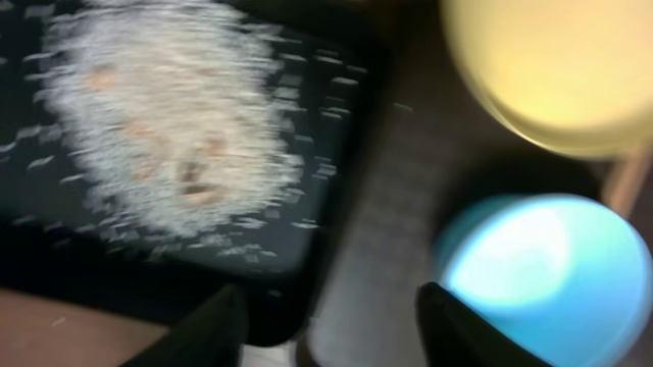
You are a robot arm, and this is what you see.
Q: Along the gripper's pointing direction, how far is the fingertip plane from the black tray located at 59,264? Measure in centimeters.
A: 9.4
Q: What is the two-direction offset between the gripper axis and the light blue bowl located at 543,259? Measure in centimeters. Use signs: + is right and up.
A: (15.0, -7.6)
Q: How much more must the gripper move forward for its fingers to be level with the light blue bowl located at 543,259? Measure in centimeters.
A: 11.3
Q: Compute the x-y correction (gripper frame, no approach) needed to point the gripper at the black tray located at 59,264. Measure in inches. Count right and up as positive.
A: (-6.7, -2.6)
